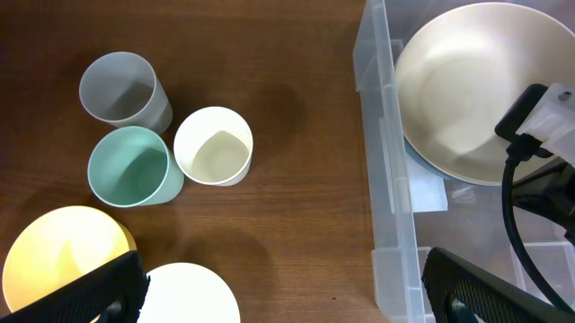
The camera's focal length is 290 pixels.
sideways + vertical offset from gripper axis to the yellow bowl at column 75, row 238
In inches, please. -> Left: 10 in, then down: 6 in.
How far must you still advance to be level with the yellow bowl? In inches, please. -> 7 in.
